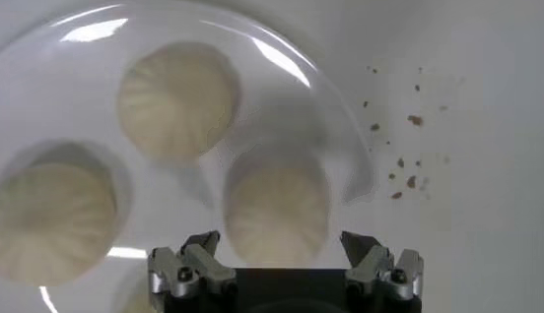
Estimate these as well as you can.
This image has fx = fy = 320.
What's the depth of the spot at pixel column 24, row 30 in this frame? 23.5 cm.
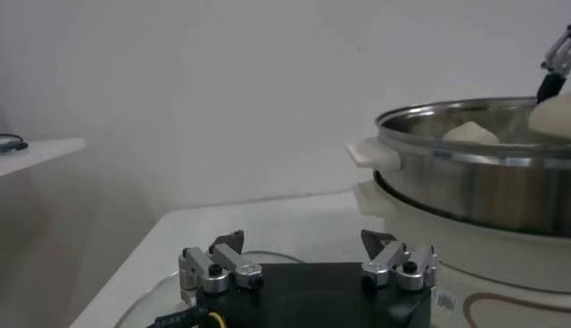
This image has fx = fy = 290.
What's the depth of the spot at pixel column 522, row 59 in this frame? 63.6 cm.
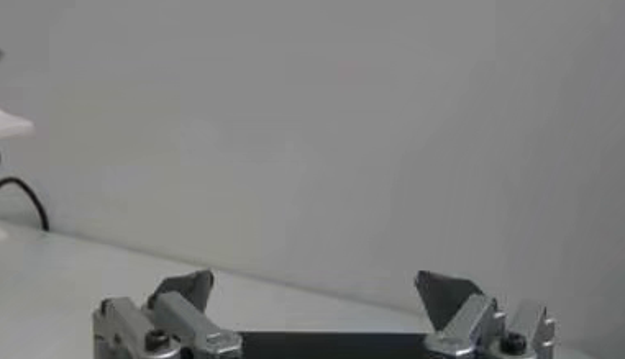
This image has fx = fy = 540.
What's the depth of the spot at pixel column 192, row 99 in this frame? 58.0 cm.
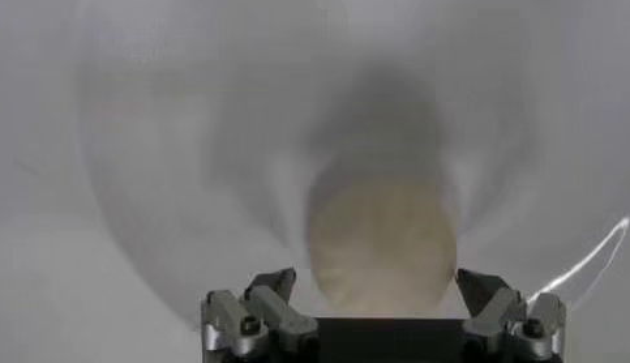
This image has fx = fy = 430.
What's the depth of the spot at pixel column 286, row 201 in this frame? 25.3 cm.
